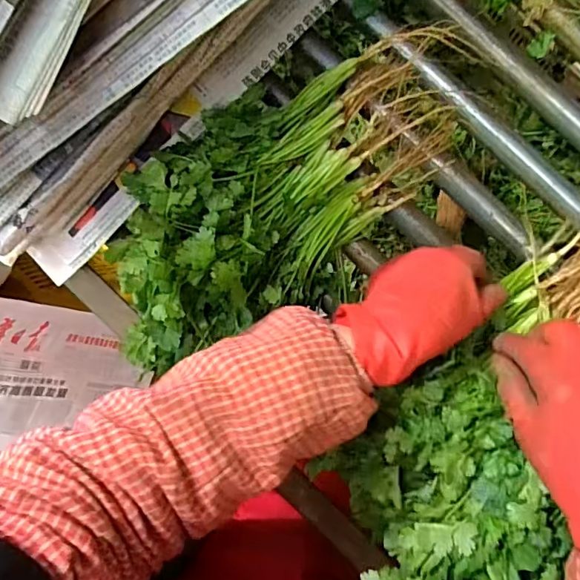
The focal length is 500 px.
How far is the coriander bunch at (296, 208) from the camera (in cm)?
39.0
